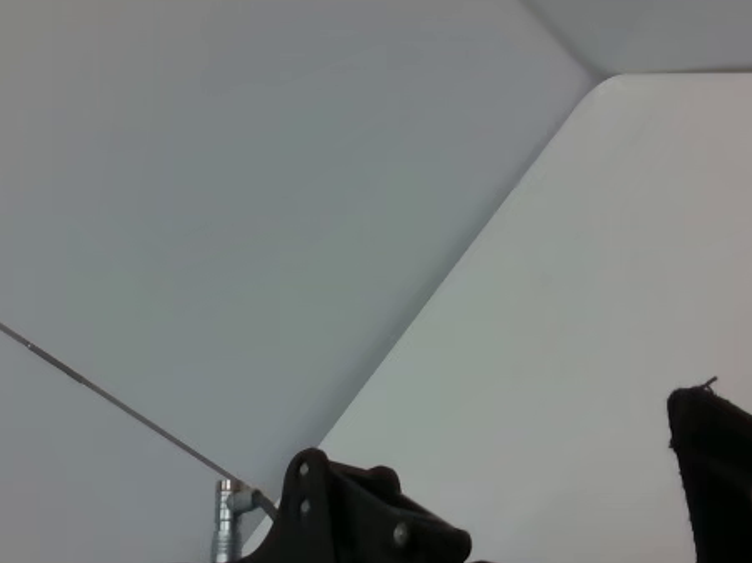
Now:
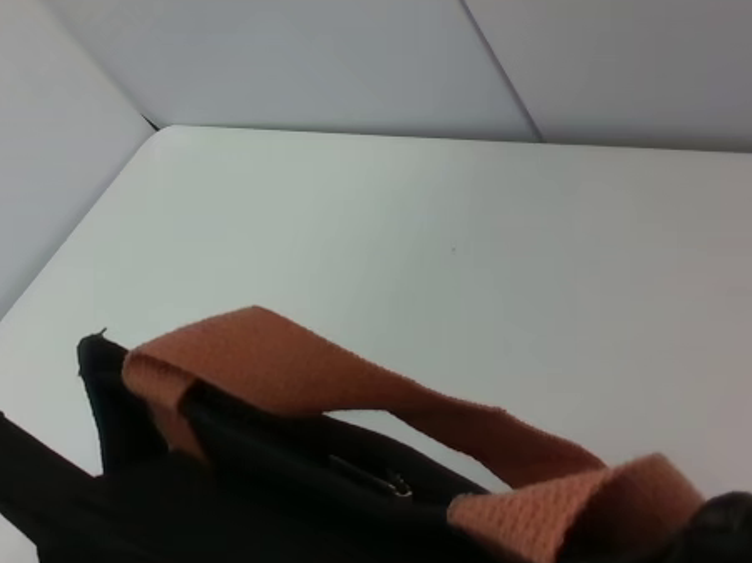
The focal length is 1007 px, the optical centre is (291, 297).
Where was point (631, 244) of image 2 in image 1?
out of view
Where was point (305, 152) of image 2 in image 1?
out of view
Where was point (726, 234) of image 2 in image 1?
out of view
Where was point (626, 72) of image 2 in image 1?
out of view
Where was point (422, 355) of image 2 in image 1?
out of view
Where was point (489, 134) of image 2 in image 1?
out of view
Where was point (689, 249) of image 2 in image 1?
out of view
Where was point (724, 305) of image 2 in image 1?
out of view
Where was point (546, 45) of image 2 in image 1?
out of view
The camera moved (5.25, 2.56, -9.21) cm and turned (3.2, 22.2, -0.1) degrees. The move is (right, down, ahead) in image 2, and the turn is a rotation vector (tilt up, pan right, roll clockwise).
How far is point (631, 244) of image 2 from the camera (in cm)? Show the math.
In image 1: out of view, so can't triangulate
Depth by eye ≈ 47.3 cm
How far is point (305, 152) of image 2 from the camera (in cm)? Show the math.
In image 1: out of view, so can't triangulate
Depth by eye ≈ 69.7 cm
